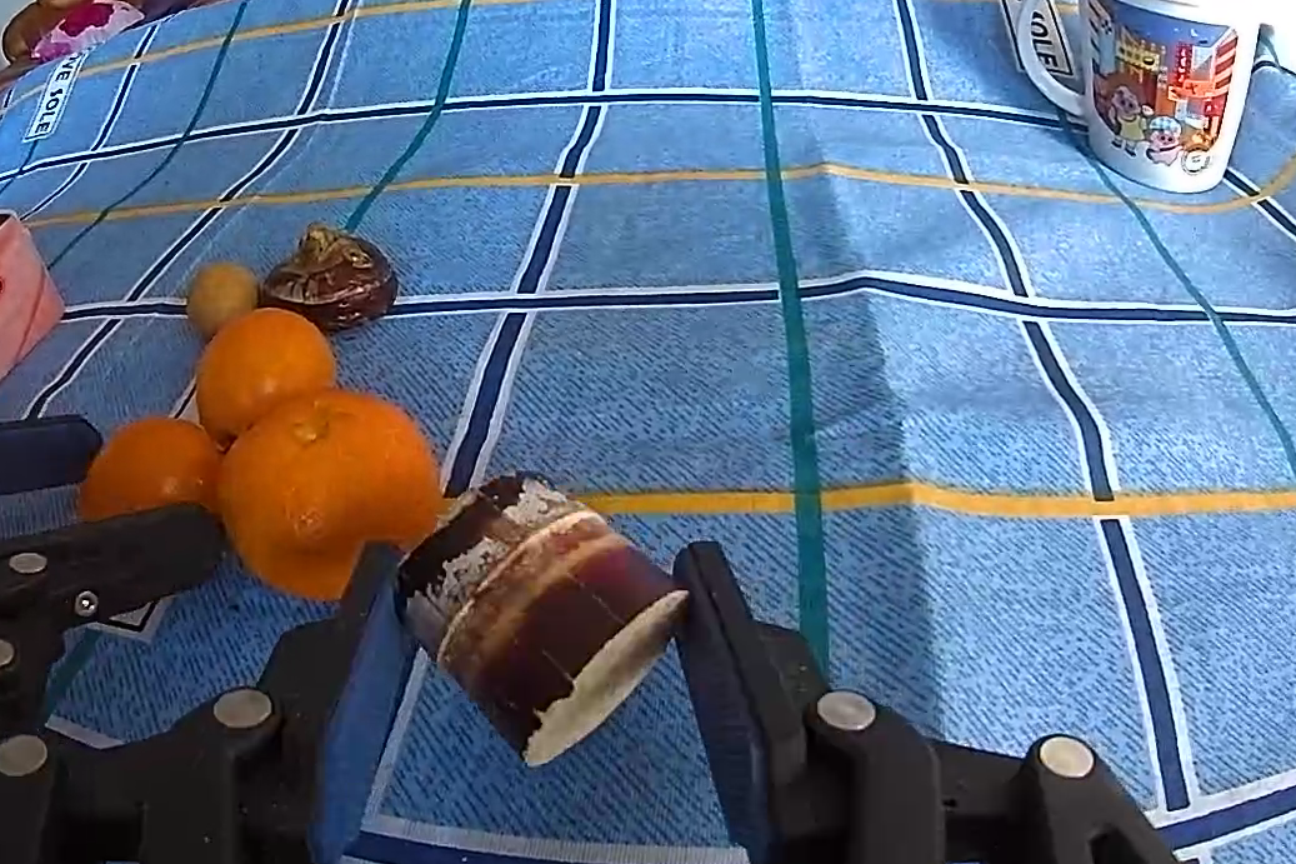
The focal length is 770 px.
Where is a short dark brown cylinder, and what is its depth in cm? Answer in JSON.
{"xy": [541, 628], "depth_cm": 9.4}
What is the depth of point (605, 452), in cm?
17.8
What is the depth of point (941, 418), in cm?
16.4
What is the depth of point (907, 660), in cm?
12.0
